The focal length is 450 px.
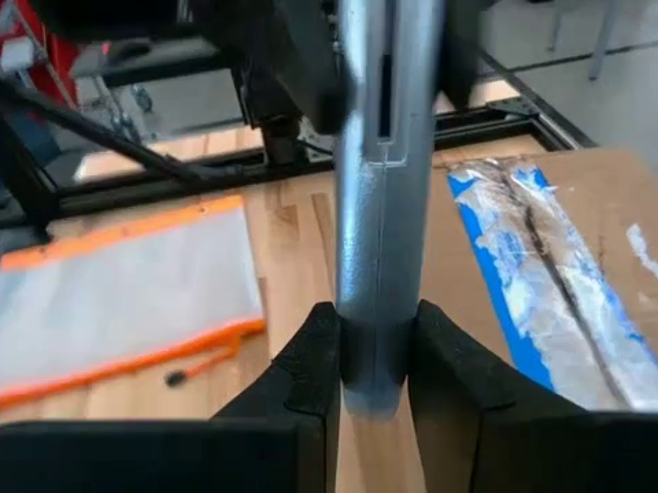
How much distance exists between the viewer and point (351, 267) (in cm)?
9.2

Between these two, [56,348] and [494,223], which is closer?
[494,223]

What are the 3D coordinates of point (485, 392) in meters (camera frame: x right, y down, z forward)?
(0.023, 0.021, 0.064)

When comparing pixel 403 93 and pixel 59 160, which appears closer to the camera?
pixel 403 93

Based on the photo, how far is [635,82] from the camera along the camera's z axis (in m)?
2.450

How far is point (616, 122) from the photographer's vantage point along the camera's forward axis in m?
2.200

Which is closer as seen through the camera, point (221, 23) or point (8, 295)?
point (221, 23)

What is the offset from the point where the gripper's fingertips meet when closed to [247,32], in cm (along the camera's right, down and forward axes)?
(-3.3, -7.9, 1.5)

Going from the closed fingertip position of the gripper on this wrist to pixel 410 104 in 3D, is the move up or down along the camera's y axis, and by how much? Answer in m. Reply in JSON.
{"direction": "up", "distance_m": 0.044}

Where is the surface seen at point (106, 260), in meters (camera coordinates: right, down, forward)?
(-0.286, 0.019, 0.571)

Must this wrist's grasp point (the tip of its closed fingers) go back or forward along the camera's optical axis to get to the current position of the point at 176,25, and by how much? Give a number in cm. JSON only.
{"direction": "forward", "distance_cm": 4.2}

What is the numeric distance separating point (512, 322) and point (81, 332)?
44.5 centimetres

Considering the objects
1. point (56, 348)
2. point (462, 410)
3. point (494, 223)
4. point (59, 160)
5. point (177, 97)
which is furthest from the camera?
point (177, 97)

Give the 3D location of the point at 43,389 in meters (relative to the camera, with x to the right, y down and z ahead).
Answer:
(-0.280, 0.141, 0.435)

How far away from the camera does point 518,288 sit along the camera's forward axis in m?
0.270

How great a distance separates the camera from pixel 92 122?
1.898ft

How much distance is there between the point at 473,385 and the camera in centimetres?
6.6

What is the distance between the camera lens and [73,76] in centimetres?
105.0

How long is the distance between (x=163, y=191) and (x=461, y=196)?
0.459m

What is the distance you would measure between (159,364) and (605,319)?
38.6 cm

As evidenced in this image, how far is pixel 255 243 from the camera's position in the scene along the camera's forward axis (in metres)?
0.563

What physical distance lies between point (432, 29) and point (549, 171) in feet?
1.044

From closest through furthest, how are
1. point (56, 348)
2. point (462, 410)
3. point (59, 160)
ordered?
point (462, 410), point (56, 348), point (59, 160)

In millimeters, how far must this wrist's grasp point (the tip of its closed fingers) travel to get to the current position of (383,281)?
22

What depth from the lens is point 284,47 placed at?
91mm

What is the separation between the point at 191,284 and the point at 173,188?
193 millimetres

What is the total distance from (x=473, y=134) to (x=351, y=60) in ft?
2.031
